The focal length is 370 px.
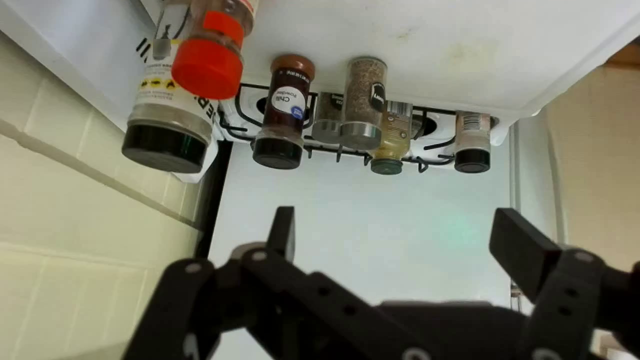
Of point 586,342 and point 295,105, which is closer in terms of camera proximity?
point 586,342

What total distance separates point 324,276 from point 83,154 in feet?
1.53

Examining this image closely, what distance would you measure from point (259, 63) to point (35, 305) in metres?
0.36

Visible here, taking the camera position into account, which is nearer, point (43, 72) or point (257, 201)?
point (43, 72)

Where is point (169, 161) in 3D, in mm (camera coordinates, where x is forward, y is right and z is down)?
(300, -125, -16)

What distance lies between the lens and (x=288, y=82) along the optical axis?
0.38 m

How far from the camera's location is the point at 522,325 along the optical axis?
85mm

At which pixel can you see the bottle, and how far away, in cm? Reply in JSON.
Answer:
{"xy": [282, 115], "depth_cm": 36.5}

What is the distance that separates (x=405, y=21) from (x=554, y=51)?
0.466 feet

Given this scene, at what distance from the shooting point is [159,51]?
0.31 meters

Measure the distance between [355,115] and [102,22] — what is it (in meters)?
0.27

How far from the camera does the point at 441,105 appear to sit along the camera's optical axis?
1.487 feet

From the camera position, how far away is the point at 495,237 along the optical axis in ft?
0.52

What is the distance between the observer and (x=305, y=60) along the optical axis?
1.269 ft

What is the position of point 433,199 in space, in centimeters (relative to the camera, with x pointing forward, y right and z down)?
(80.2, 24.3, 4.2)

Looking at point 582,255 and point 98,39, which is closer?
point 582,255

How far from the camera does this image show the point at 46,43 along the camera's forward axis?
32.2 centimetres

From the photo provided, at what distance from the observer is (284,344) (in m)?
0.10
